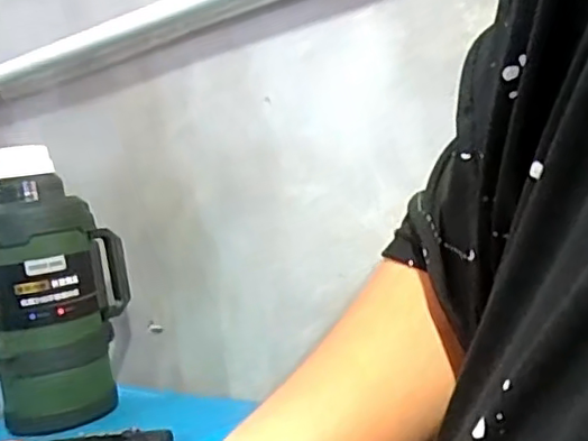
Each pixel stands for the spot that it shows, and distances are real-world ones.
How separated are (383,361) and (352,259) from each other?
19.88 inches

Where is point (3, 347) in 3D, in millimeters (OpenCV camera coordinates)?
(-364, 159, 842)

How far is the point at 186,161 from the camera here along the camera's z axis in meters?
0.983

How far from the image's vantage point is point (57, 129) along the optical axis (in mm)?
1140

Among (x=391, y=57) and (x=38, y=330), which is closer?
(x=391, y=57)

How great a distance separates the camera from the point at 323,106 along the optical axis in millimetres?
818

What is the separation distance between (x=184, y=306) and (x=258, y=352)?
0.532 ft

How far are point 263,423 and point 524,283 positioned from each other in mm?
155

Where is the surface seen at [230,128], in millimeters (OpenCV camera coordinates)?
(-87, -127, 924)

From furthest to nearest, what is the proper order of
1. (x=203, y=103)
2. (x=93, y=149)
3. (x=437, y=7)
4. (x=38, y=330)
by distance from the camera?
(x=93, y=149)
(x=203, y=103)
(x=38, y=330)
(x=437, y=7)

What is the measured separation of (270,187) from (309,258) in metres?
0.107

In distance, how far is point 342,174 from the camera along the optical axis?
2.658 ft

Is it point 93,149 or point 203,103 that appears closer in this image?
point 203,103

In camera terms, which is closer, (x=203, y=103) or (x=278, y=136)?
(x=278, y=136)

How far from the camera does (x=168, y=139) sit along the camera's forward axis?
3.288ft

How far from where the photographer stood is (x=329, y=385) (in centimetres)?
31.1

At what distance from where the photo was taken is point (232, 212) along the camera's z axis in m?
0.927

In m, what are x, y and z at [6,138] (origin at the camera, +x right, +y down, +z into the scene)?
(-0.515, -0.147, 1.201)

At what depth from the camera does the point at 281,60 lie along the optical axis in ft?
2.818

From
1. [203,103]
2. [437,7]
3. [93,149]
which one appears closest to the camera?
[437,7]

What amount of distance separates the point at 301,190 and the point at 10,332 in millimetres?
407

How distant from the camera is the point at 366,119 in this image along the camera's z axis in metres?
0.778

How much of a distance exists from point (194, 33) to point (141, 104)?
15.3 cm
